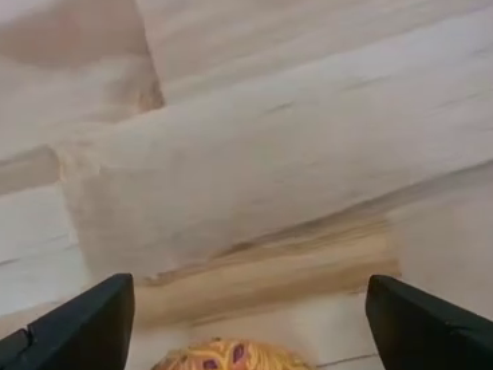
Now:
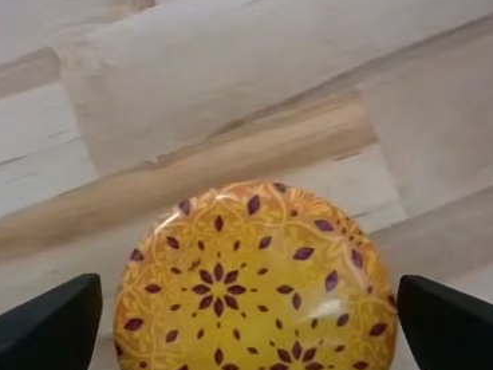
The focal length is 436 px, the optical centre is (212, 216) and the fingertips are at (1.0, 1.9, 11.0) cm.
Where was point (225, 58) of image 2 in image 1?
[238, 170]
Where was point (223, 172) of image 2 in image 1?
[226, 295]
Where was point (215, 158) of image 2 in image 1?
[218, 281]
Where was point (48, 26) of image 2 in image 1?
[48, 122]
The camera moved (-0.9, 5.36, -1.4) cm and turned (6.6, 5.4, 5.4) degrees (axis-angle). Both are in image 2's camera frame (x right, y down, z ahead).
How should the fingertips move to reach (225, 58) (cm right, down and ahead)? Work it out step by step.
In image 1: (238, 170)
Lens distortion: small
Corrected for the turn = (238, 170) rotated by (-6.6, -5.4, -5.4) degrees = (195, 220)
Disparity in y = 220 - 58 = 162 px
Pixels from centre = 220 - 216 = 4 px
Depth = (focal length · move down - pixels from centre · move ahead) / disparity = (436 · 5.36 - 4 · (-1.4)) / 162 = (2336.96 - (-5.6)) / 162 = 2342.56 / 162 = 14.5 cm
Right of the camera = (x - centre x) · depth / focal length = (225 - 212) · 14.5 / 436 = 0.4 cm
Down from the camera = (y - centre y) · depth / focal length = (58 - 216) · 14.5 / 436 = -5.3 cm
From the fingertips = (right, down, depth) - fingertips = (0.4, -5.3, 14.5) - (1.0, 1.9, 11.0) = (-0.6, -7.2, 3.5) cm
Is that point where the fingertips would close? no
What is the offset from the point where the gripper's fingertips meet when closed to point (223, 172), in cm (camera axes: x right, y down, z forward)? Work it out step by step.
In image 1: (226, 295)
Lens distortion: small
Corrected for the turn = (226, 295) rotated by (-6.6, -5.4, -5.4) degrees = (195, 348)
Disparity in y = 348 - 172 = 176 px
Pixels from centre = 348 - 216 = 132 px
Depth = (focal length · move down - pixels from centre · move ahead) / disparity = (436 · 5.36 - 132 · (-1.4)) / 176 = (2336.96 - (-184.8)) / 176 = 2521.76 / 176 = 14.3 cm
Right of the camera = (x - centre x) · depth / focal length = (223 - 212) · 14.3 / 436 = 0.4 cm
Down from the camera = (y - centre y) · depth / focal length = (172 - 216) · 14.3 / 436 = -1.4 cm
From the fingertips = (right, down, depth) - fingertips = (0.4, -1.4, 14.3) - (1.0, 1.9, 11.0) = (-0.6, -3.3, 3.3) cm
Is that point where the fingertips would close? no
